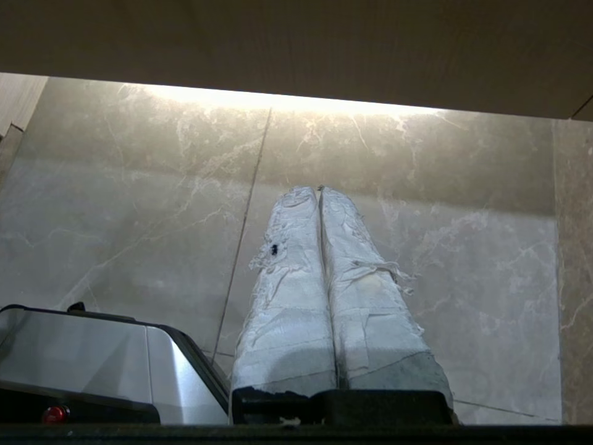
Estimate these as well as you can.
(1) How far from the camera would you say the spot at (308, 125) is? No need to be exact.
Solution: 32 inches
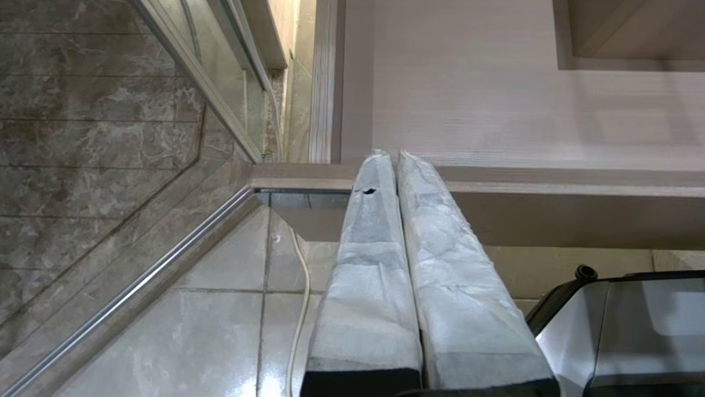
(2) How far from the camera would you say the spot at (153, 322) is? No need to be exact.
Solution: 27 inches
